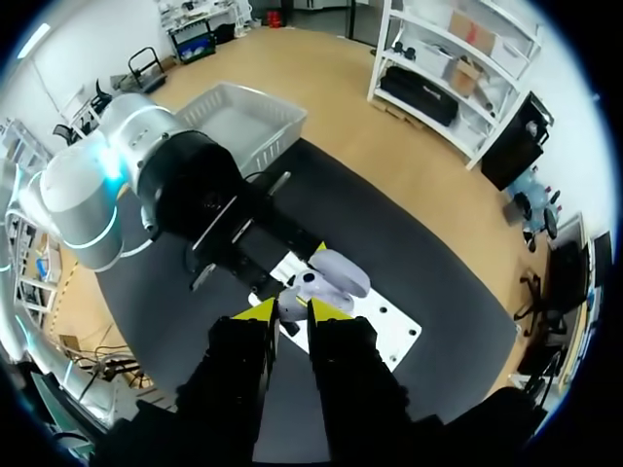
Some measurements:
Give the depth of point 445,202 relative to the camera.
A: 274.9 cm B: 184.6 cm C: 83.3 cm D: 124.0 cm
Answer: D
How far would I have to move to get from point 445,89 to the case at pixel 336,273 in a straight line?
A: 22.8 cm B: 218.8 cm C: 48.5 cm D: 103.0 cm
Answer: B
At what distance from the camera does the case at pixel 336,273 appear?
A: 13.6 cm B: 6.4 cm C: 29.1 cm
Answer: A
Measure the straight-line distance from point 130,222 to point 397,95.
A: 399.9 cm B: 51.9 cm C: 202.5 cm D: 102.5 cm
Answer: C
Depth estimate for point 130,222, please.
A: 39.8 cm B: 20.0 cm
Answer: A
Which is farther out, point 445,89 or point 182,80?
A: point 182,80 B: point 445,89
Answer: A
